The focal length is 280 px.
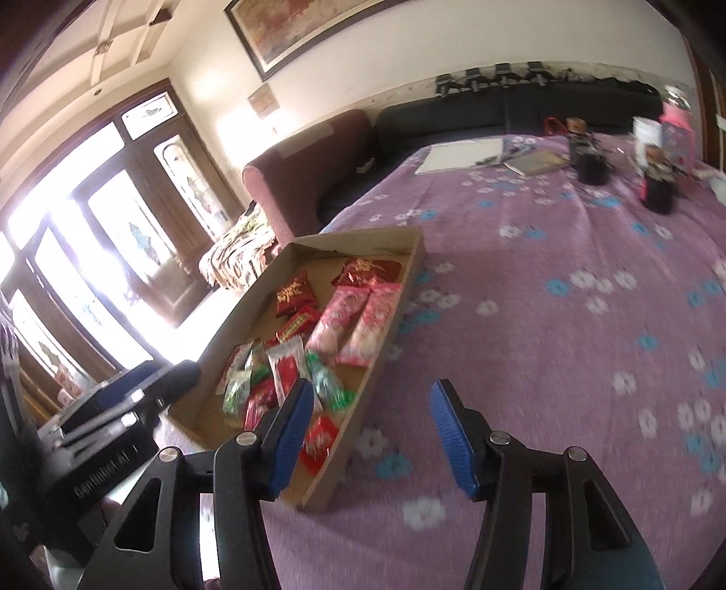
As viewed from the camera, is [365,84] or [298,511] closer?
[298,511]

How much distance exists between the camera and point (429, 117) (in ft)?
4.115

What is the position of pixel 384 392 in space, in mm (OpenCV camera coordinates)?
(11, 64, 217)

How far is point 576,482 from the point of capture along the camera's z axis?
0.050 metres

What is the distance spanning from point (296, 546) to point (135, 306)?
10.156 feet

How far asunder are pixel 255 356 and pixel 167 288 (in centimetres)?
299.6

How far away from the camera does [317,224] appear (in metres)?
1.476

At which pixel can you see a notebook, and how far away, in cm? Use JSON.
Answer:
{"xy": [536, 161], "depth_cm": 39.6}

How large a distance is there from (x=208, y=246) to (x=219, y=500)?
10.934ft

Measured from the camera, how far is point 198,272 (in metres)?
2.680

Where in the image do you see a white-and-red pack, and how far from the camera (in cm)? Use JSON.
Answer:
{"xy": [286, 368], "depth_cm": 24.1}

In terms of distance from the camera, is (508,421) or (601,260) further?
(601,260)

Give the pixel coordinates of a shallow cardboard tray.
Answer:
(411, 254)

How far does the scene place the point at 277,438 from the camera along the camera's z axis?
0.077 m

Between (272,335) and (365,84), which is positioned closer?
(272,335)

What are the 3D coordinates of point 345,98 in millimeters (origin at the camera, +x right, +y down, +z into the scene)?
(-175, -1542, 1578)

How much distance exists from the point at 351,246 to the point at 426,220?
115mm

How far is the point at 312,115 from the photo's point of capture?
1796 mm

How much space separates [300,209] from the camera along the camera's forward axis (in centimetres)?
136.3

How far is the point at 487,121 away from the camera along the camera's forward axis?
3.588 ft
